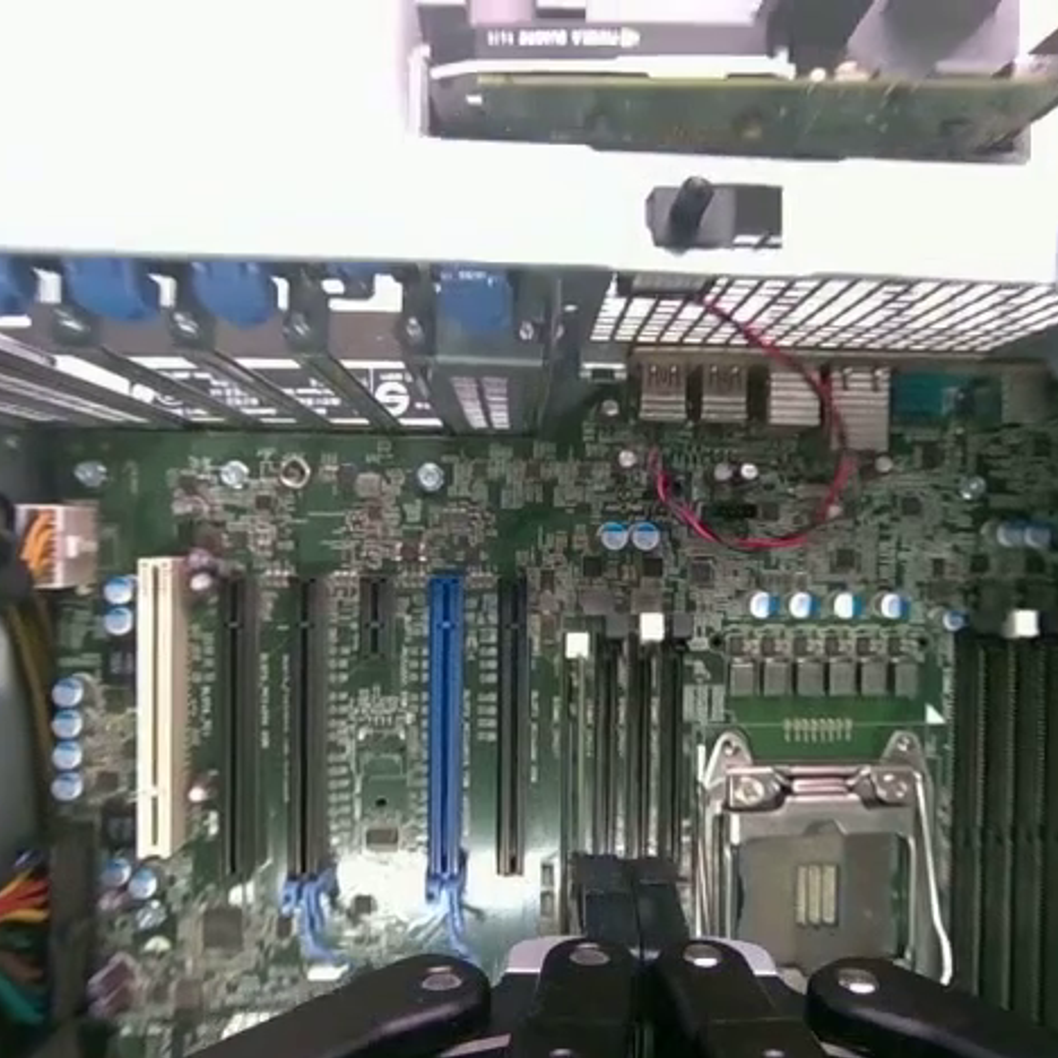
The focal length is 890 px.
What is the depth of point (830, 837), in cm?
27.9
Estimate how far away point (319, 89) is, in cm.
28.1
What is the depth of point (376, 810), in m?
0.272
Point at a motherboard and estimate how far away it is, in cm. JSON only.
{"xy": [383, 679], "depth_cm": 27.2}
